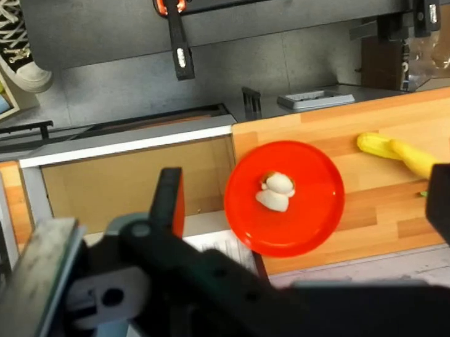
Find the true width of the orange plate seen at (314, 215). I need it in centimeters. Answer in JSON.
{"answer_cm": 18.7}

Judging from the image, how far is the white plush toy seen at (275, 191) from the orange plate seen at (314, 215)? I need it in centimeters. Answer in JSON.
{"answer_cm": 8.0}

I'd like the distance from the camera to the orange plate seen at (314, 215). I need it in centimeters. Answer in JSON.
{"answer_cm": 71.4}

